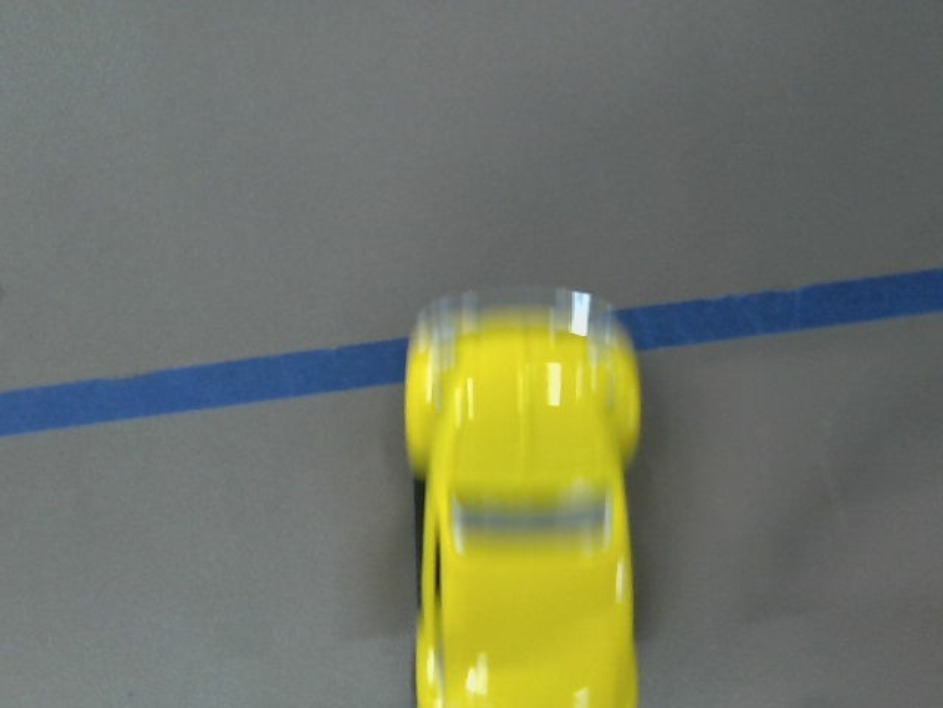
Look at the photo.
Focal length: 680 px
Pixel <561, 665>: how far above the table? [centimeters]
Its height is 4.5 cm.
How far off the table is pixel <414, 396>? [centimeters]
It's 2.4 cm up.
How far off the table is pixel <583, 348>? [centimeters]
Its height is 2.9 cm.
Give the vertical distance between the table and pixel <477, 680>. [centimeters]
Its height is 4.4 cm.
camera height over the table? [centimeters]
The camera is at 15.8 cm.
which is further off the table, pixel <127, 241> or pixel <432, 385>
Pixel <432, 385> is higher.
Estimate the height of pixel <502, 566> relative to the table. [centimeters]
Its height is 4.3 cm.
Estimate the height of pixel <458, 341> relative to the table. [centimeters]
Its height is 2.6 cm.
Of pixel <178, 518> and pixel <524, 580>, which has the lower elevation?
It's pixel <178, 518>.
